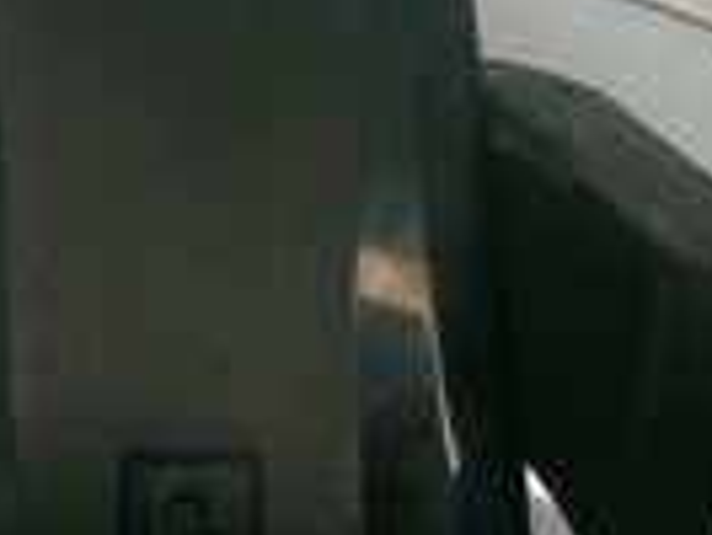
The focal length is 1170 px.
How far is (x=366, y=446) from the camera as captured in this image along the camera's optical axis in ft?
0.272

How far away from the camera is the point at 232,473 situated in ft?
0.260

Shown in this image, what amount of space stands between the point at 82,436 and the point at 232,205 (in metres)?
0.020

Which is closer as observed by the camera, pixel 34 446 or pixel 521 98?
pixel 34 446

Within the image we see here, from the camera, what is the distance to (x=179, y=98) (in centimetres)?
8.8

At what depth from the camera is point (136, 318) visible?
82 mm

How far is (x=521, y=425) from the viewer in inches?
3.66

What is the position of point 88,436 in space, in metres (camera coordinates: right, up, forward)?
(-0.018, -0.011, 0.078)

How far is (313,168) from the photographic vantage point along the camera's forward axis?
8.9 centimetres

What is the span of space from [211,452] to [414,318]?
18mm

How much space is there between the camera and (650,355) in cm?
7.9

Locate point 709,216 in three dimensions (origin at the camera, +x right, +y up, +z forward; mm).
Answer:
(22, 4, 81)

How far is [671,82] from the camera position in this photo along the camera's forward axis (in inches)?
5.39

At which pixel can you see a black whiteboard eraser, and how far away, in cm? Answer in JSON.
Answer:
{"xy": [173, 323], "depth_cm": 8.2}

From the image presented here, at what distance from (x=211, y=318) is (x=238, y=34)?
23 millimetres
